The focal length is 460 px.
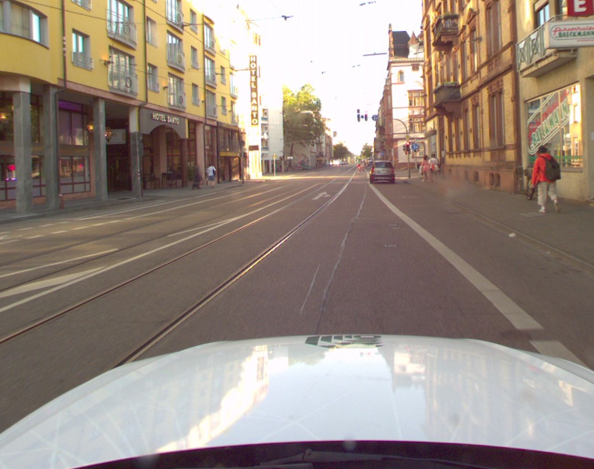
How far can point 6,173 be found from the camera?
20.8 metres

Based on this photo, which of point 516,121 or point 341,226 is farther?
point 516,121

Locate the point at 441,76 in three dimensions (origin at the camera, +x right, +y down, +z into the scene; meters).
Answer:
(10.03, -10.75, 30.16)

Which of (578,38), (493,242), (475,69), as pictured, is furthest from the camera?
(475,69)

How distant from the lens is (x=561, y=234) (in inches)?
330

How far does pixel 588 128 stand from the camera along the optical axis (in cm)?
1080

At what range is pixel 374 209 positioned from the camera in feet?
50.1

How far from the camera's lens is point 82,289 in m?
7.41

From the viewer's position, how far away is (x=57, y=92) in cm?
1918

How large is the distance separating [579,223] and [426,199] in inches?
345

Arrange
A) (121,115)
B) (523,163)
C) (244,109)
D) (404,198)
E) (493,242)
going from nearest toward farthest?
(493,242), (523,163), (404,198), (121,115), (244,109)

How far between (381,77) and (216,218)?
6450cm

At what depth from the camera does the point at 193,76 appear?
33.9 meters

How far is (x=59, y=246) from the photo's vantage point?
1210 cm

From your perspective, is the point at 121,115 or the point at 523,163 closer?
the point at 523,163

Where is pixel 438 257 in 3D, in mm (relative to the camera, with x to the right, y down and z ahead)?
(2359, 370, 7655)

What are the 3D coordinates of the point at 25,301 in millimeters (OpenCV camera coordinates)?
(-3779, 870, 7125)

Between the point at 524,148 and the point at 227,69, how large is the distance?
108ft

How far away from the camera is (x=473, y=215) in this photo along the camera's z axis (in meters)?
12.8

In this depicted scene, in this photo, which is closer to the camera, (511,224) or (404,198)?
(511,224)

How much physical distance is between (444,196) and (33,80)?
1615cm

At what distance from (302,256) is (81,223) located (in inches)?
475

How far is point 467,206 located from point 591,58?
17.9 ft
